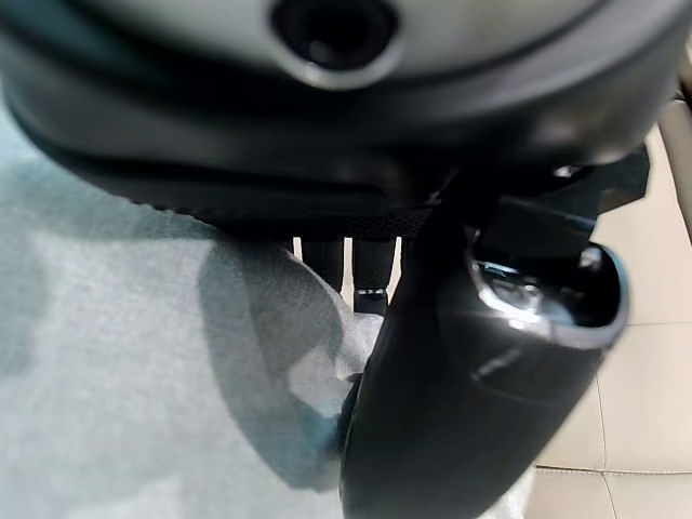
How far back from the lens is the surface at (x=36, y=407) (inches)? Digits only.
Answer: 2.9
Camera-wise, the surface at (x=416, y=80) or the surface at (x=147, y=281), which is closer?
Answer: surface at (x=416, y=80)
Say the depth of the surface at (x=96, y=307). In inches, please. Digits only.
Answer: 3.2
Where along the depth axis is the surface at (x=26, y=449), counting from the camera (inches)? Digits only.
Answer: 2.7
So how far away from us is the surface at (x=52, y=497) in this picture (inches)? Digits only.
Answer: 2.6
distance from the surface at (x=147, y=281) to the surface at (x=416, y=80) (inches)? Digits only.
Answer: 3.2
